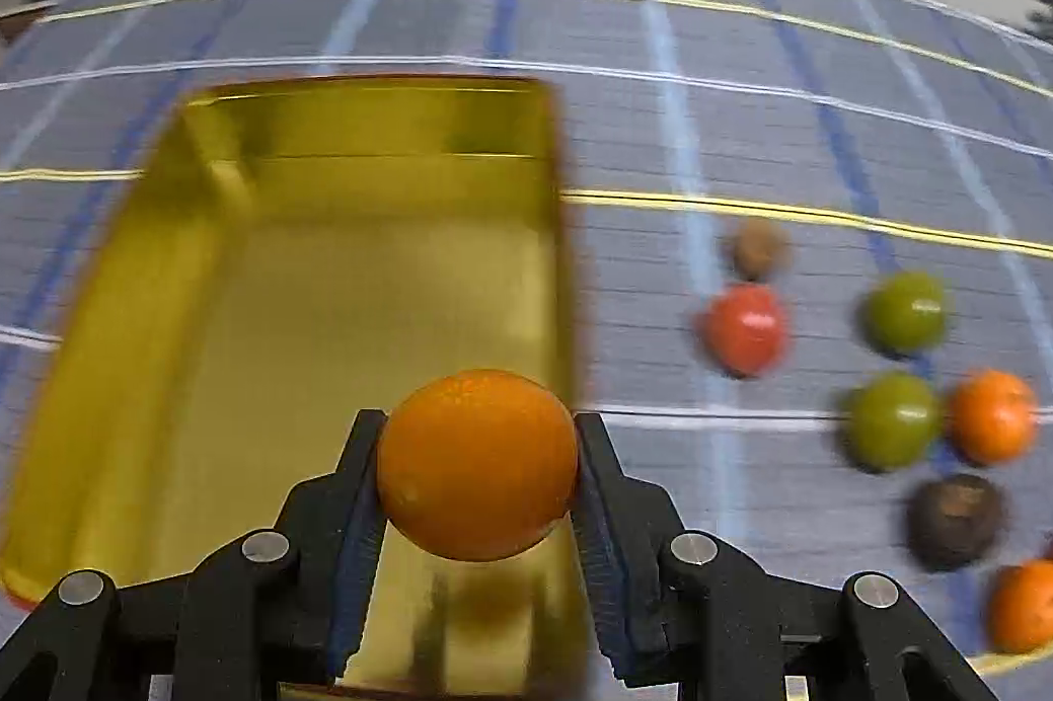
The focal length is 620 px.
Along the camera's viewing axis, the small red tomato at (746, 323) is 20.9 cm out.
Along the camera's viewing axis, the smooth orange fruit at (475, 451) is 9.6 cm out.
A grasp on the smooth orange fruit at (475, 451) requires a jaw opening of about 3.3 cm.
